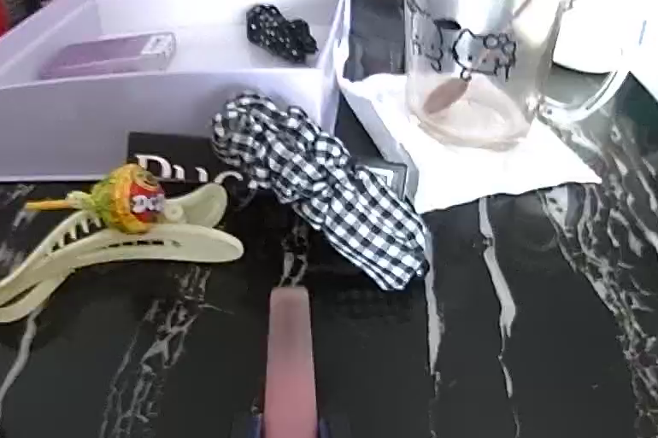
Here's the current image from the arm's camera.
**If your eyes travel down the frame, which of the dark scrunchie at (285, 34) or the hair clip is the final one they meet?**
The hair clip.

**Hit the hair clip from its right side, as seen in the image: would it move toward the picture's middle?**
No.

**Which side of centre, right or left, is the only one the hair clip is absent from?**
Right.

